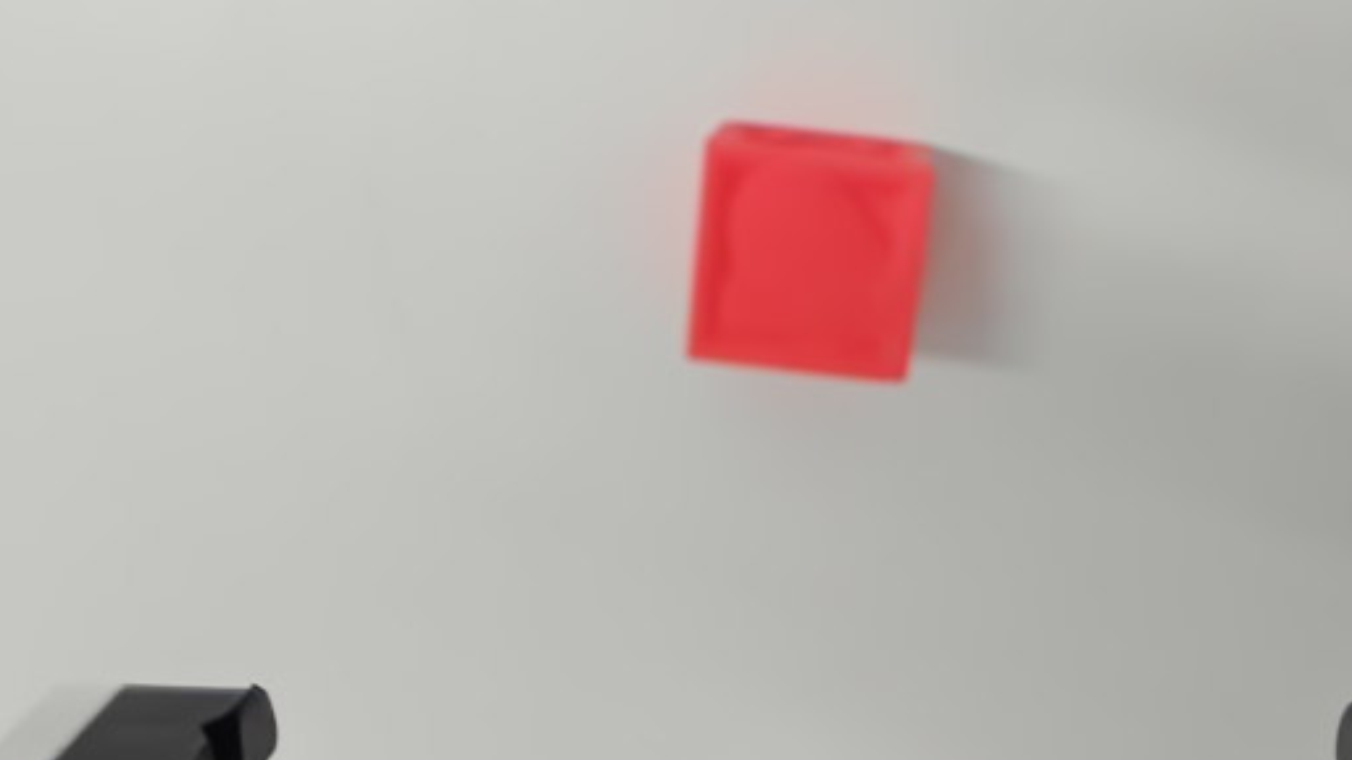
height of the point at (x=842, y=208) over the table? 4.8 cm
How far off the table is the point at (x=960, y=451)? 0.0 cm
